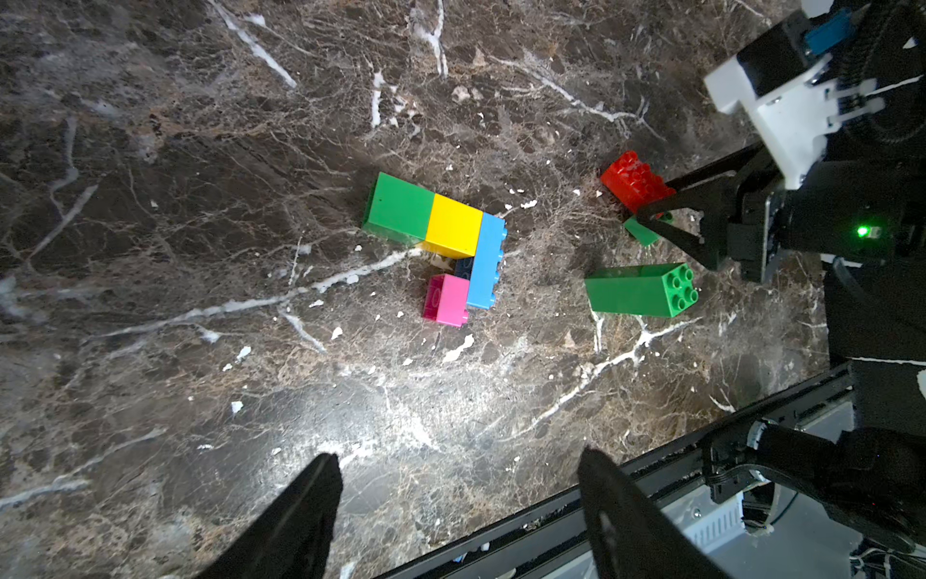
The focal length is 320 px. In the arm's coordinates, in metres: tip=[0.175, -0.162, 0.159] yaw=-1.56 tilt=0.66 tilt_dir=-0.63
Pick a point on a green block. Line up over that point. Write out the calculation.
Green block: at (641, 290)
Going straight down, the gripper lands at: (366, 367)
Error right in the image ≈ 0.205 m
Error up in the image ≈ 0.051 m
Image right, in the arm's axes = (cos(yaw), sin(yaw)) = (cos(-1.56), sin(-1.56)) = (0.011, -1.000)
Image up, in the arm's axes = (-sin(yaw), cos(yaw)) = (1.000, 0.011)
Move = error right × image right + error up × image up = 0.205 × (0.011, -1.000) + 0.051 × (1.000, 0.011) = (0.053, -0.204) m
Target = tip + move = (0.175, -0.162) + (0.053, -0.204) = (0.228, -0.366) m
Length of the move = √(0.053² + (-0.204)²) = 0.211 m
Lined up before moving (within 0.02 m)? 0.211 ≥ 0.02, so no
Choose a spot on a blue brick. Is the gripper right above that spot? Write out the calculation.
Blue brick: at (483, 268)
Going straight down, the gripper lands at: (366, 367)
Error right in the image ≈ 0.076 m
Error up in the image ≈ 0.065 m
Image right, in the arm's axes = (cos(yaw), sin(yaw)) = (cos(-1.56), sin(-1.56)) = (0.011, -1.000)
Image up, in the arm's axes = (-sin(yaw), cos(yaw)) = (1.000, 0.011)
Move = error right × image right + error up × image up = 0.076 × (0.011, -1.000) + 0.065 × (1.000, 0.011) = (0.066, -0.075) m
Target = tip + move = (0.175, -0.162) + (0.066, -0.075) = (0.241, -0.237) m
Length of the move = √(0.066² + (-0.075)²) = 0.100 m
Lined up (within 0.02 m)? 0.100 ≥ 0.02, so no
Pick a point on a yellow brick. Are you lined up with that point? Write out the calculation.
Yellow brick: at (455, 224)
Going straight down, the gripper lands at: (366, 367)
Error right in the image ≈ 0.053 m
Error up in the image ≈ 0.093 m
Image right, in the arm's axes = (cos(yaw), sin(yaw)) = (cos(-1.56), sin(-1.56)) = (0.011, -1.000)
Image up, in the arm's axes = (-sin(yaw), cos(yaw)) = (1.000, 0.011)
Move = error right × image right + error up × image up = 0.053 × (0.011, -1.000) + 0.093 × (1.000, 0.011) = (0.094, -0.052) m
Target = tip + move = (0.175, -0.162) + (0.094, -0.052) = (0.269, -0.214) m
Length of the move = √(0.094² + (-0.052)²) = 0.107 m
Lined up (within 0.02 m)? 0.107 ≥ 0.02, so no
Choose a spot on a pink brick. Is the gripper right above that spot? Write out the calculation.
Pink brick: at (448, 288)
Going straight down, the gripper lands at: (366, 367)
Error right in the image ≈ 0.049 m
Error up in the image ≈ 0.051 m
Image right, in the arm's axes = (cos(yaw), sin(yaw)) = (cos(-1.56), sin(-1.56)) = (0.011, -1.000)
Image up, in the arm's axes = (-sin(yaw), cos(yaw)) = (1.000, 0.011)
Move = error right × image right + error up × image up = 0.049 × (0.011, -1.000) + 0.051 × (1.000, 0.011) = (0.052, -0.048) m
Target = tip + move = (0.175, -0.162) + (0.052, -0.048) = (0.227, -0.210) m
Length of the move = √(0.052² + (-0.048)²) = 0.071 m
Lined up (within 0.02 m)? 0.071 ≥ 0.02, so no
